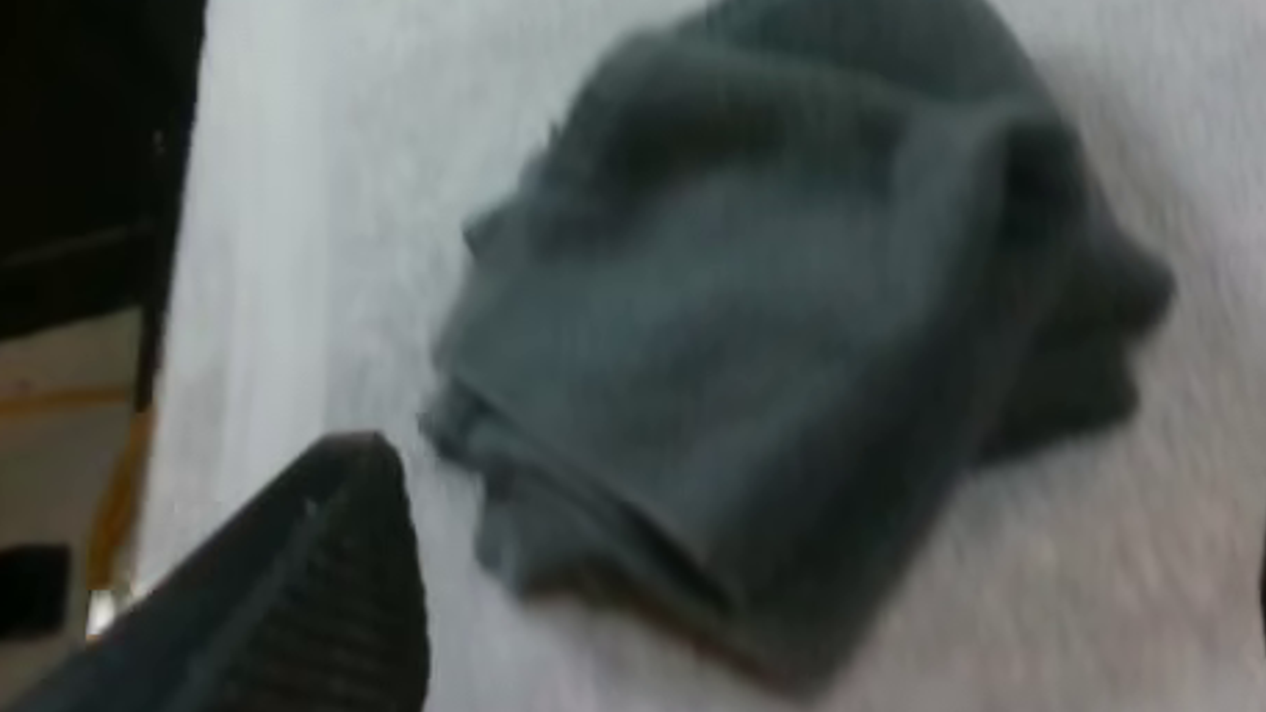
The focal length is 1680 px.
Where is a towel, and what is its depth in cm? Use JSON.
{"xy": [790, 272], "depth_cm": 39.7}
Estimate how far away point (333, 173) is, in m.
0.536
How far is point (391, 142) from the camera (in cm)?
53.9
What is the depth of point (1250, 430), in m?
0.397
